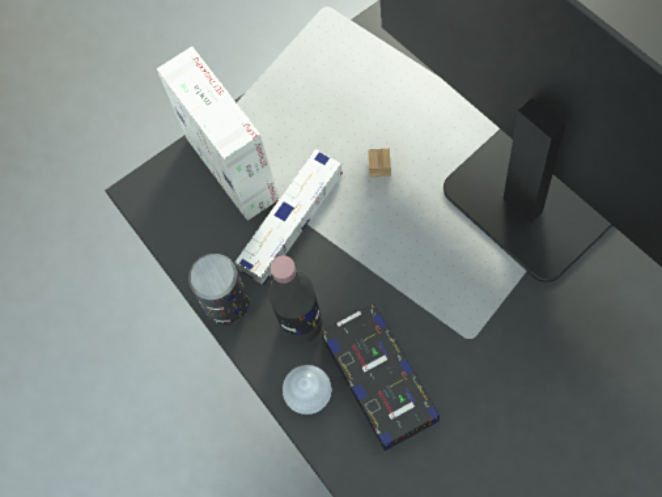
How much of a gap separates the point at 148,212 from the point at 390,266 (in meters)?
0.373

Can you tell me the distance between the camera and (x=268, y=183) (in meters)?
1.581

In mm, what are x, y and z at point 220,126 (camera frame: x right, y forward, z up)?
(-146, 1458, 161)

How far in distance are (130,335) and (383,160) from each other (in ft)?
3.214

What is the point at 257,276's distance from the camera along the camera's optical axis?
1.574 metres

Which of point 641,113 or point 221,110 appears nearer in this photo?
point 641,113

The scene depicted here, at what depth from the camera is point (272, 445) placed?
7.486ft

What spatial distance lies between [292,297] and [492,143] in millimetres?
429

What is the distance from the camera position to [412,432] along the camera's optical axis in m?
1.481

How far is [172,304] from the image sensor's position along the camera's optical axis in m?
2.411

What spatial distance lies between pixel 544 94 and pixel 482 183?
30.2 cm

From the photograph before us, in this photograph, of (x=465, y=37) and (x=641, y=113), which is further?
(x=465, y=37)

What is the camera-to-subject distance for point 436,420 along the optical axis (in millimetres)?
1492

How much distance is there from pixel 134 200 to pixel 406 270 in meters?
0.424

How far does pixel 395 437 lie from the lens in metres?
1.466

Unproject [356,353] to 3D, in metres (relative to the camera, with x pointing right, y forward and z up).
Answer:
(0.035, 1.511, -0.144)

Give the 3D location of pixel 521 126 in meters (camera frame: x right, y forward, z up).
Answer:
(0.237, 1.381, 0.153)

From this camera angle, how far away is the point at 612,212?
55.79 inches

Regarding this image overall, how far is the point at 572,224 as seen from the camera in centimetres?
158.5

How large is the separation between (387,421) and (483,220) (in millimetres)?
331
